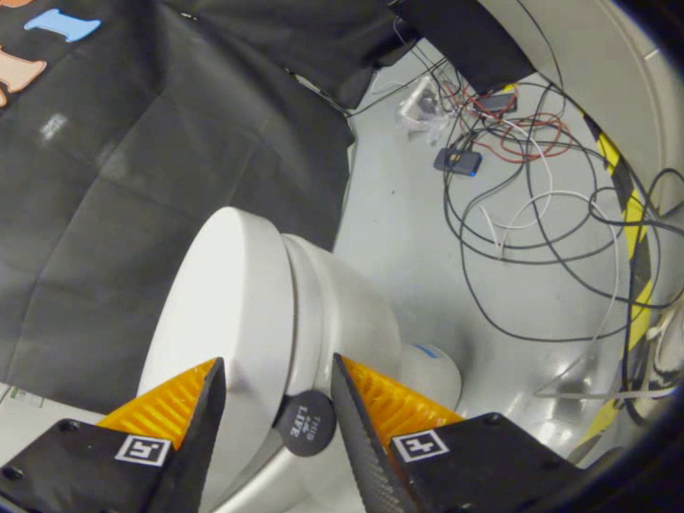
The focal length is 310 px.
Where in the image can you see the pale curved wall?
[575,17]

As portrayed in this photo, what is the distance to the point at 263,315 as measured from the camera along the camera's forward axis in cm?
14.4

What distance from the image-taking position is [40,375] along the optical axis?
0.358 meters

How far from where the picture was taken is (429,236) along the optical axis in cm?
59.2

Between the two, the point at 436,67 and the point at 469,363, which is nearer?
the point at 469,363

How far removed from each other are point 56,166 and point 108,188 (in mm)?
155

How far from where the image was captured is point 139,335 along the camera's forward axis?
0.548m

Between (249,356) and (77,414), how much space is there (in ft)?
1.617

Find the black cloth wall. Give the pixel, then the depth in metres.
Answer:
[97, 176], 0.513 metres

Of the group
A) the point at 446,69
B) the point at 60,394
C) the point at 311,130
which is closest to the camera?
the point at 60,394

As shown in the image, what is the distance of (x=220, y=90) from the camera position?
2.397 feet

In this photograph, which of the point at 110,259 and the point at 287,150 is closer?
the point at 110,259

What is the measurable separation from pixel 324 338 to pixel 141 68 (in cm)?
95.2

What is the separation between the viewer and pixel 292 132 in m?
0.834

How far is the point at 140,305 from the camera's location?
22.10 inches

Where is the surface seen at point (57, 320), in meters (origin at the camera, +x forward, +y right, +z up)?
(0.421, -0.577, -0.167)

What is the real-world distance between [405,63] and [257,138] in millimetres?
682

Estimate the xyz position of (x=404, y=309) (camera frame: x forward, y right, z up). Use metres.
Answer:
(0.566, 0.121, -0.115)

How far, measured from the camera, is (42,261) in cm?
41.3
